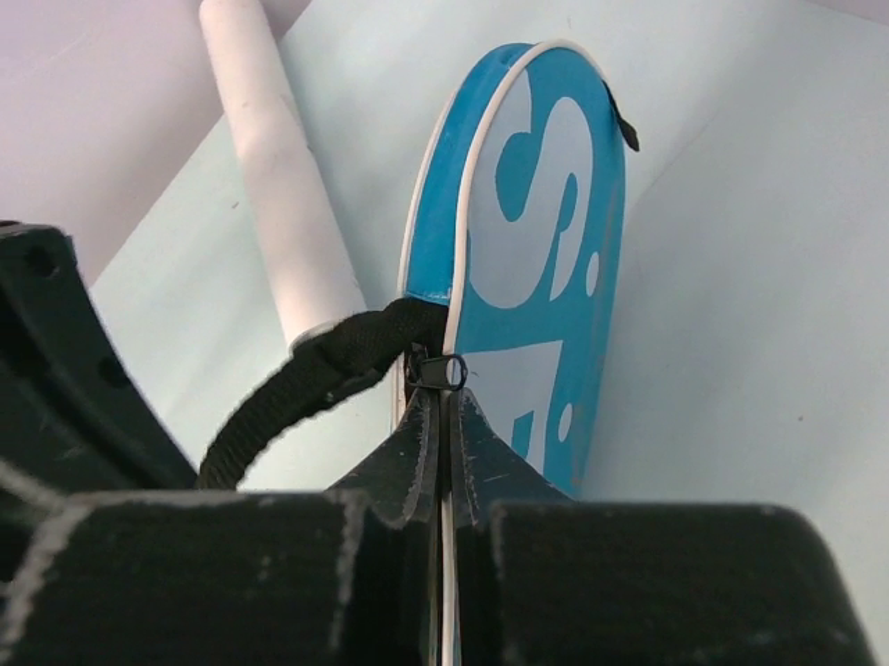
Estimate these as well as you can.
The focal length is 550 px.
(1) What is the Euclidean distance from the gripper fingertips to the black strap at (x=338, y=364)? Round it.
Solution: 3 centimetres from the fingertips.
